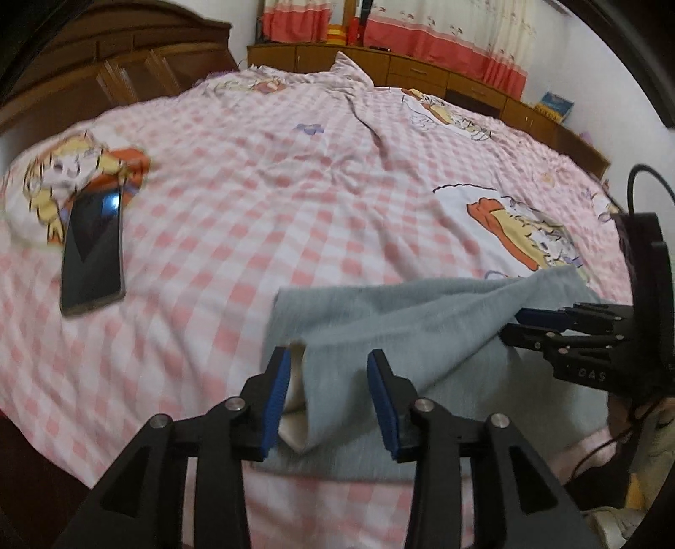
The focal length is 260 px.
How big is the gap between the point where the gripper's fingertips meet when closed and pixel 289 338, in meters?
0.04

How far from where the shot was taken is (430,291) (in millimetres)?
186

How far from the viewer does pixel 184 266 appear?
0.624ft

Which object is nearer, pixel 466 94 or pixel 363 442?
pixel 363 442

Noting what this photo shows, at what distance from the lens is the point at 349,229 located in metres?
0.26

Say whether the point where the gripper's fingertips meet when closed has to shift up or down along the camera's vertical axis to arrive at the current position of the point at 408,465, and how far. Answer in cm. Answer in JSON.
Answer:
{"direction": "down", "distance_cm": 8.3}

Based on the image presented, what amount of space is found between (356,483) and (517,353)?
6.34 inches

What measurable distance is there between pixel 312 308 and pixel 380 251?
0.353 ft

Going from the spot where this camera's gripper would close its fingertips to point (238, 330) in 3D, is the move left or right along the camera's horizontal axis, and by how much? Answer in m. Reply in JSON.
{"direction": "left", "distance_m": 0.058}

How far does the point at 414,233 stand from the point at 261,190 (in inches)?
7.63

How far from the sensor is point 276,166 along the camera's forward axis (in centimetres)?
34.2

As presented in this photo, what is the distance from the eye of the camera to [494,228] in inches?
11.64

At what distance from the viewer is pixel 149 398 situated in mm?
138

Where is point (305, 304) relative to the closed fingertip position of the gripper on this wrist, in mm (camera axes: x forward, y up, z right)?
(37, 24, -13)

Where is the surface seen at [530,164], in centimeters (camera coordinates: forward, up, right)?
(50.5, 35.5, 58.8)

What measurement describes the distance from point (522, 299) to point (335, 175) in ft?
0.96

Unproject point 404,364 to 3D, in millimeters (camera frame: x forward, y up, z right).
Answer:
(141, -44, 45)

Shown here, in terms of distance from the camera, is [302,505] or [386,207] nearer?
[302,505]

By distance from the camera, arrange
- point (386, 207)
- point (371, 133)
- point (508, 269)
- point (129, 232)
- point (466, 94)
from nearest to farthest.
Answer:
1. point (129, 232)
2. point (508, 269)
3. point (386, 207)
4. point (371, 133)
5. point (466, 94)

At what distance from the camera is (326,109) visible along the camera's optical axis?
518 millimetres

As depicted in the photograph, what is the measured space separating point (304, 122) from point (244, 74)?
0.59 m

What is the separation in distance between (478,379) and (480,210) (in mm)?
271

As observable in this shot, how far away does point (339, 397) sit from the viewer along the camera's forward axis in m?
0.13

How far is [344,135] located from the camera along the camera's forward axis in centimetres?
40.4

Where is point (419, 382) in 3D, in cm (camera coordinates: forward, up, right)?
(13.8, -5.5, 5.4)

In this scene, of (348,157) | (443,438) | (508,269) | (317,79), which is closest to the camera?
(443,438)

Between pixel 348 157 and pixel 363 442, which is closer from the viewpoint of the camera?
pixel 363 442
